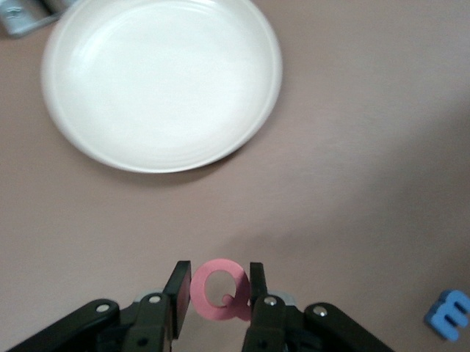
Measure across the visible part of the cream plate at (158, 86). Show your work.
True span ≈ 20.4 cm
Edge pixels: (42, 86), (279, 86)
Apparent span = 279 - 42 = 237 px
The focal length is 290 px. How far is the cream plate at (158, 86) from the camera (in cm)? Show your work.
Depth = focal length · true span / apparent span = 290 · 20.4 / 237 = 25.0 cm
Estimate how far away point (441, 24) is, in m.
0.296
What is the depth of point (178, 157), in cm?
24.4
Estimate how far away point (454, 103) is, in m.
0.276
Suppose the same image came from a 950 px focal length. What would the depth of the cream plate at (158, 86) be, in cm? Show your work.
Depth = focal length · true span / apparent span = 950 · 20.4 / 237 = 81.8 cm
